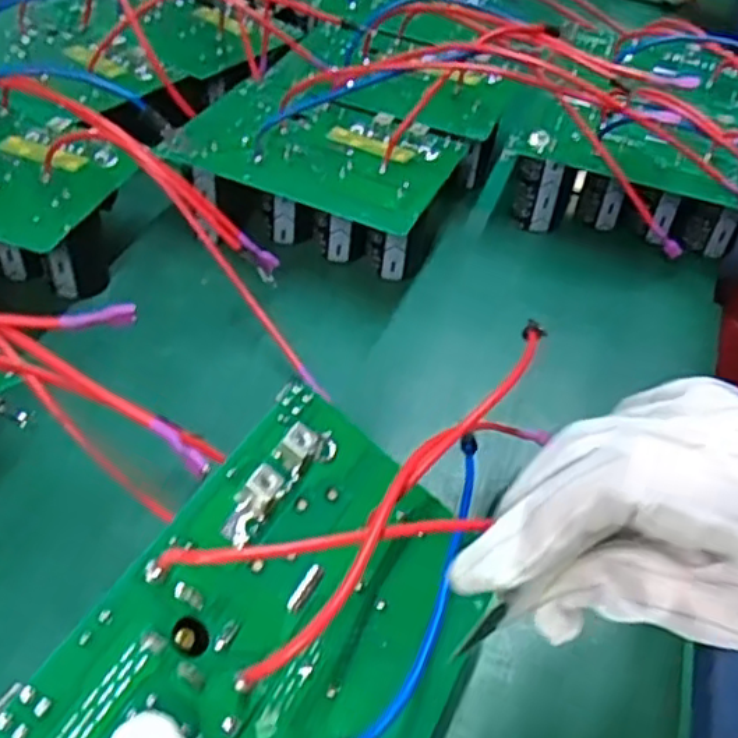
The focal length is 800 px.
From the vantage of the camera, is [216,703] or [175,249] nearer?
[216,703]

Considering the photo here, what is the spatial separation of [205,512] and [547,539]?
0.374 feet

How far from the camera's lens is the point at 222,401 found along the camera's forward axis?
16.45 inches

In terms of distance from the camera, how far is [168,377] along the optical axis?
419 mm

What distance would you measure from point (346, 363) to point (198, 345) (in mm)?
82

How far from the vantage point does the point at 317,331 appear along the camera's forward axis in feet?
1.517

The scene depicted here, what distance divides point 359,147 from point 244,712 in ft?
1.139

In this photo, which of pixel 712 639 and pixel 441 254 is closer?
pixel 712 639

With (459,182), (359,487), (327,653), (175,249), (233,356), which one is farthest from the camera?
(459,182)

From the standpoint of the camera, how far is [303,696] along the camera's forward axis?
0.248 m

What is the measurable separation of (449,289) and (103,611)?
1.051 ft

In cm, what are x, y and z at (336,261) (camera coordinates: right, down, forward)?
(-2.0, -6.6, 49.4)

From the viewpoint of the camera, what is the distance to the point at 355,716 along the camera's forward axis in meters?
0.252

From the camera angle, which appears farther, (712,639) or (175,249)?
(175,249)

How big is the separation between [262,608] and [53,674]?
0.065 m

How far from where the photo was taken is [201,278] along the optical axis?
1.537 feet

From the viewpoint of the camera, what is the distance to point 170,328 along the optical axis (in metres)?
0.442

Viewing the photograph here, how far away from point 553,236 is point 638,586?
0.349 m

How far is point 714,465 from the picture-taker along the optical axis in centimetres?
20.6

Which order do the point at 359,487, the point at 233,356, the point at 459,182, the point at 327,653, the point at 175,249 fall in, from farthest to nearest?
the point at 459,182
the point at 175,249
the point at 233,356
the point at 359,487
the point at 327,653

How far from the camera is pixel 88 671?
220mm

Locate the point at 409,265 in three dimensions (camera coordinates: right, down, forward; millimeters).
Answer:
(25, -63, 491)

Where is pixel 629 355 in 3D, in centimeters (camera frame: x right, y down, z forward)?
(15.7, -0.8, 48.4)
